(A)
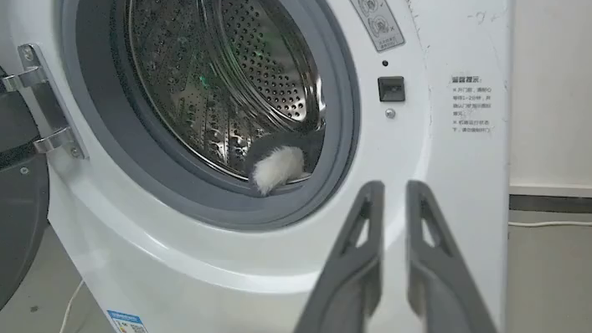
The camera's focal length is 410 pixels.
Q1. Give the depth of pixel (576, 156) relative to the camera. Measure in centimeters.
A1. Roughly 76 cm from the viewpoint.

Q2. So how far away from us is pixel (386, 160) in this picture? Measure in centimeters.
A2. Around 38 cm.

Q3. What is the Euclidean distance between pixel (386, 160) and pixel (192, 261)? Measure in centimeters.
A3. Just about 32 cm.

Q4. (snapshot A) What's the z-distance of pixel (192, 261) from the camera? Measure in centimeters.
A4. I'd estimate 58 cm.

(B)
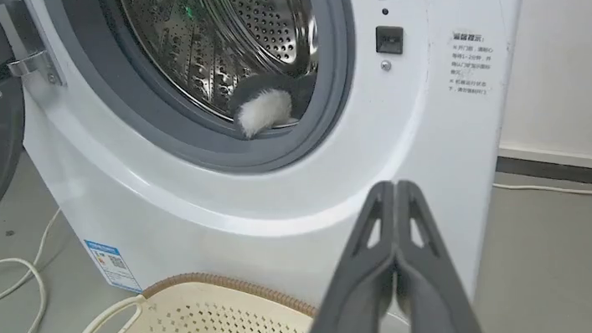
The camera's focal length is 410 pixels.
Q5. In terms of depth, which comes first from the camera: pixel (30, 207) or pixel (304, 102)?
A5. Pixel (304, 102) is the nearer one.

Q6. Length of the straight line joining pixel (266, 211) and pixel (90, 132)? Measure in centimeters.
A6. Close to 25 cm.

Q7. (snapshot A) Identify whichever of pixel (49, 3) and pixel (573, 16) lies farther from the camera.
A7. Pixel (573, 16) is the farther one.

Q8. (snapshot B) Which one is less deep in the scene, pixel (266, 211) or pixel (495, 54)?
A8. Pixel (495, 54) is the nearer one.

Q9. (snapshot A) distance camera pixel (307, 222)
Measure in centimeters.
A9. Pixel (307, 222) sits about 46 cm away.

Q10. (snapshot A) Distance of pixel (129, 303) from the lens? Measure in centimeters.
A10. Close to 68 cm.

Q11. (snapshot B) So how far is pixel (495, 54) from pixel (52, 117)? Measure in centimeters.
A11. 53 cm

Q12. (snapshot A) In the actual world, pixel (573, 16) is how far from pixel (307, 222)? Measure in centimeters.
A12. I get 63 cm.

